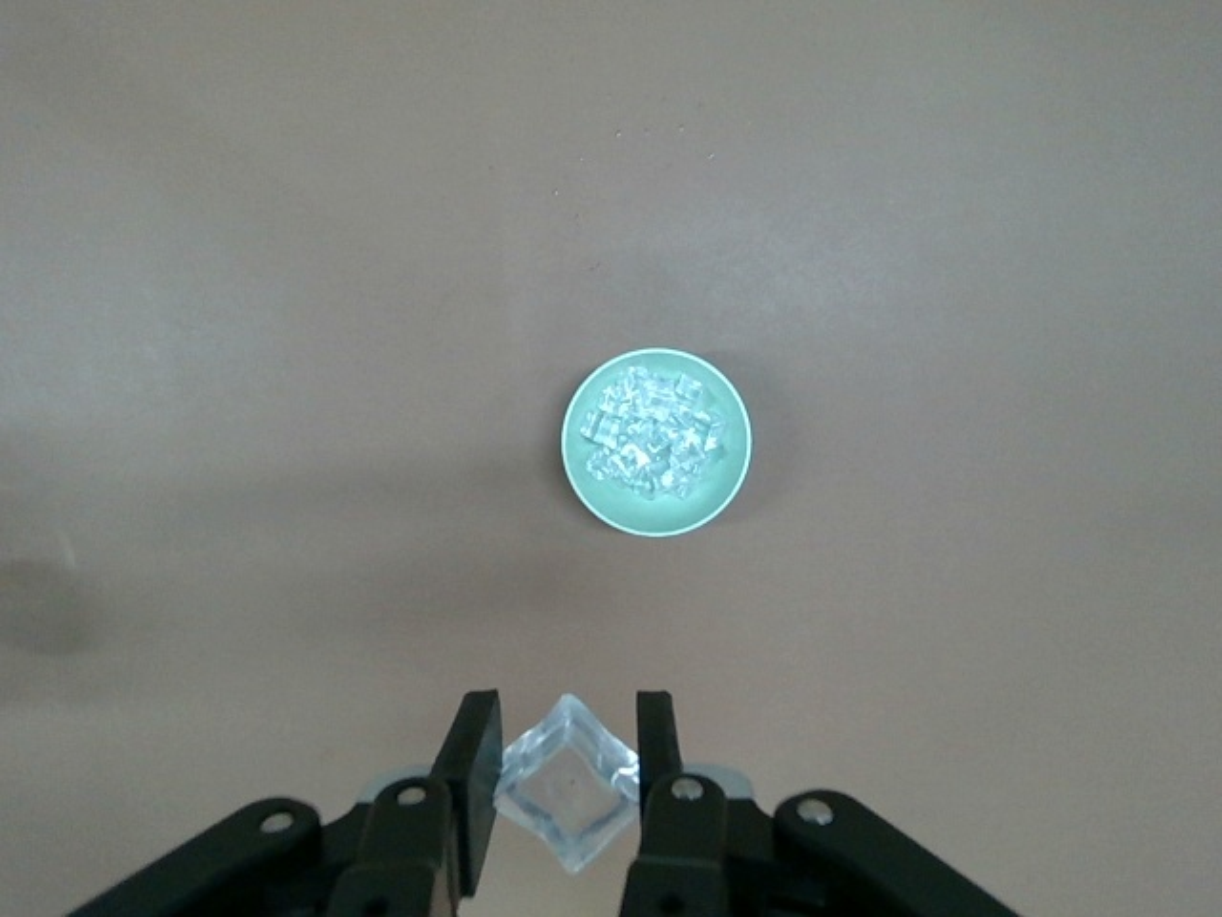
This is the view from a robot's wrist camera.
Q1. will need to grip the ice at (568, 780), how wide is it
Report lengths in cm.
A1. 3.5 cm

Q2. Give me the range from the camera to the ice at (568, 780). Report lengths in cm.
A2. 18.4 cm

